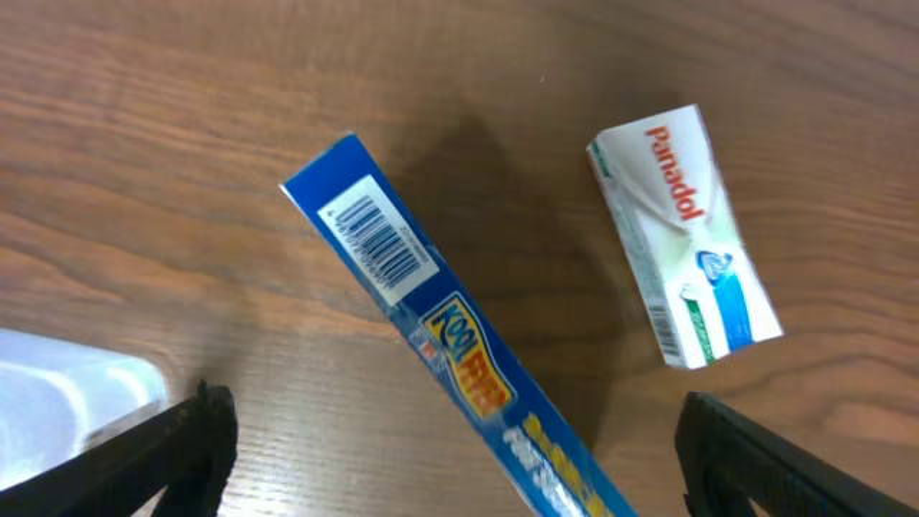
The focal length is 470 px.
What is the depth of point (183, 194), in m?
0.23
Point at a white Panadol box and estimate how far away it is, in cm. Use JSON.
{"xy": [688, 237], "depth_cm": 21.7}
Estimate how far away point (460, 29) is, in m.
0.25
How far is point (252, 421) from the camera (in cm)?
21.9
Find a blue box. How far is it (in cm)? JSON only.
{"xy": [432, 345], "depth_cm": 13.0}
